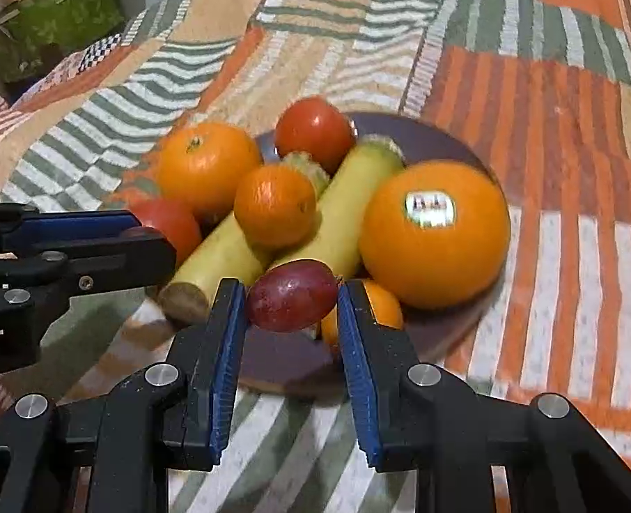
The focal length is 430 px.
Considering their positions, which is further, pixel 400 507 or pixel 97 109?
pixel 97 109

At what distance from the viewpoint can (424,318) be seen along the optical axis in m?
0.19

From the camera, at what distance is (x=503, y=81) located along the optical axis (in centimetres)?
30.4

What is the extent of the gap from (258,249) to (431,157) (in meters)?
0.12

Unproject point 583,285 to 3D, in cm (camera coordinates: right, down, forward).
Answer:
(13.4, 1.9, 18.5)

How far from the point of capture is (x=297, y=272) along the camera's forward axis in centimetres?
12.1

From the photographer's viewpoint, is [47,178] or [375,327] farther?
[47,178]

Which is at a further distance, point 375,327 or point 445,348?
point 445,348

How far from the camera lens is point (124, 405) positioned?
0.238 feet

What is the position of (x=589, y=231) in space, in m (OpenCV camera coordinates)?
(0.151, -0.008, 0.203)

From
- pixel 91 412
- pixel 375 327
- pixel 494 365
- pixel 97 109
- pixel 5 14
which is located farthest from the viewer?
pixel 5 14

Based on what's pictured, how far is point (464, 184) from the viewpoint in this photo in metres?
0.16

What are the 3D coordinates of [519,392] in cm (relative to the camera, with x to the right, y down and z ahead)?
(8.7, 6.1, 16.4)

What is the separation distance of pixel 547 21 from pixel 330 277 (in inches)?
15.16

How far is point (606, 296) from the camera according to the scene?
178 mm

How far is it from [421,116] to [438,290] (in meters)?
0.19

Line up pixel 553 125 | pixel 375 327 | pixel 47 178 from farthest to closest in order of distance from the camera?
pixel 47 178
pixel 553 125
pixel 375 327

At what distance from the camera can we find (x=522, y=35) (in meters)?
0.33

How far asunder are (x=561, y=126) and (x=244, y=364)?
258 millimetres

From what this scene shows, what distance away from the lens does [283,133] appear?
24.7 centimetres

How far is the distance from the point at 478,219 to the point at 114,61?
1.608ft

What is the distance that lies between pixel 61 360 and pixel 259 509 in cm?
13.9

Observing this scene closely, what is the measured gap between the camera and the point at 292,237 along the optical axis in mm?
191
